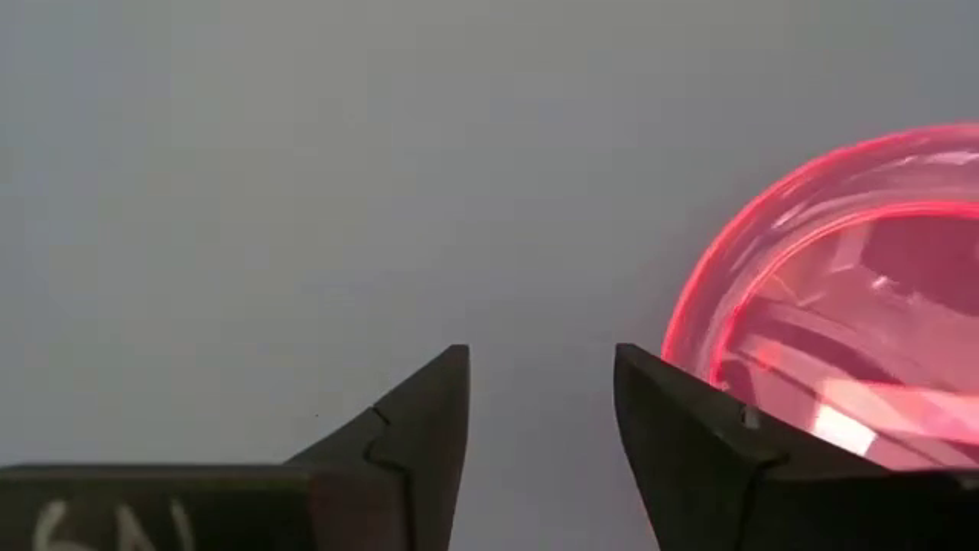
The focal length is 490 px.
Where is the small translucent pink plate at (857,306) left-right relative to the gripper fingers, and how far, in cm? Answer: right 8.8 cm
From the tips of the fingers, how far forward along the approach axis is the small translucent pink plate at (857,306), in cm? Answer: around 2.6 cm
